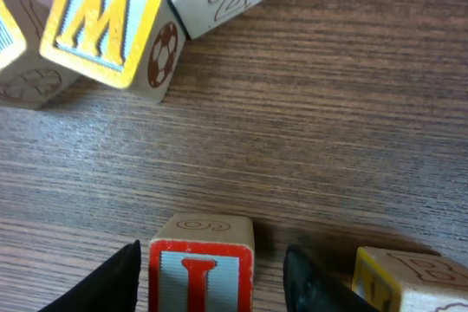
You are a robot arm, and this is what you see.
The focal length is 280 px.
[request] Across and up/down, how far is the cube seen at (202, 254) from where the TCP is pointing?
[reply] Left by 0.3 cm and up by 1.2 cm
